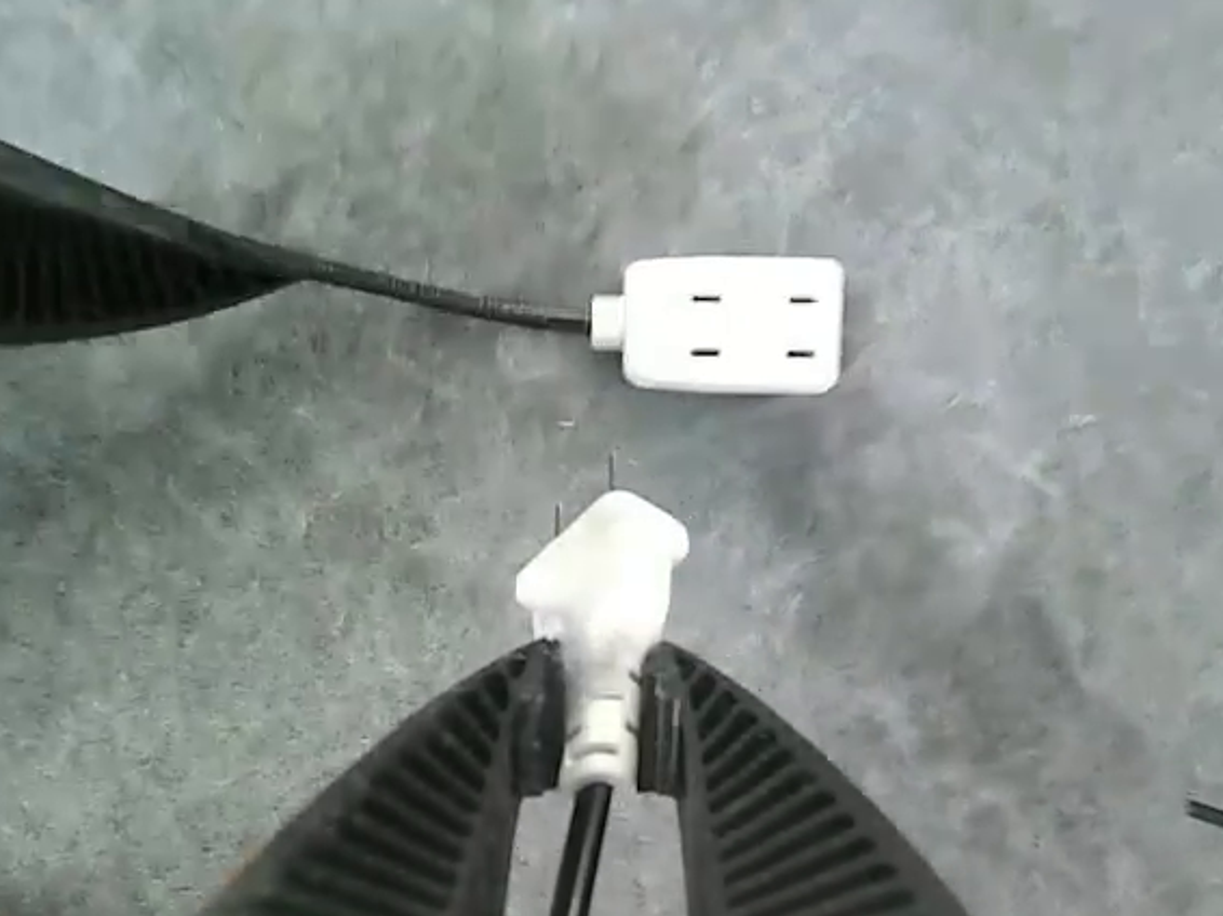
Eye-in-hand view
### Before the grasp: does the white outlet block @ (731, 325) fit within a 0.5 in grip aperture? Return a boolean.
False

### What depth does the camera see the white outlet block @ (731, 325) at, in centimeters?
Roughly 22.2 cm

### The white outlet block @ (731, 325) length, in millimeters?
Roughly 59 mm

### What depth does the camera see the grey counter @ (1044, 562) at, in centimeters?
Roughly 25.8 cm

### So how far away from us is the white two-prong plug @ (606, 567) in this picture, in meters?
Roughly 0.130 m

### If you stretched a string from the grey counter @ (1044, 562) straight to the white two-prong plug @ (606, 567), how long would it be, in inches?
Roughly 6.5 in

